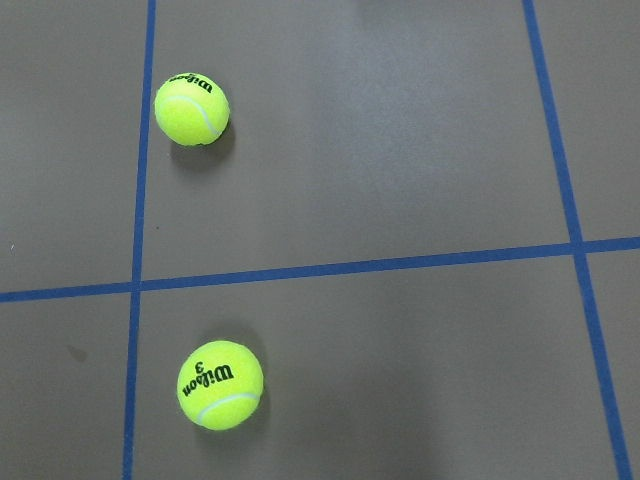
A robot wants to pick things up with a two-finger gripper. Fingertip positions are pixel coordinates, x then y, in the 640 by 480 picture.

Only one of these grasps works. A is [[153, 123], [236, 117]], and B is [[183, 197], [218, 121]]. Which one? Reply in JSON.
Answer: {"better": "A", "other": "finger_hits_object"}

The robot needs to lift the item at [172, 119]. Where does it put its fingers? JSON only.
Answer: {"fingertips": [[160, 144], [229, 83]]}

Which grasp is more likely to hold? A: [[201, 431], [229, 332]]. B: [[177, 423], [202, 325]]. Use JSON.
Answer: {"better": "A", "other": "slips"}

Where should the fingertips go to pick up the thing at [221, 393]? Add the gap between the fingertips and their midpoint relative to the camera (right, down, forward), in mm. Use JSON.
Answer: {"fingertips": [[217, 328], [232, 441]], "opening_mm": 90, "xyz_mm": [-78, 118, 376]}

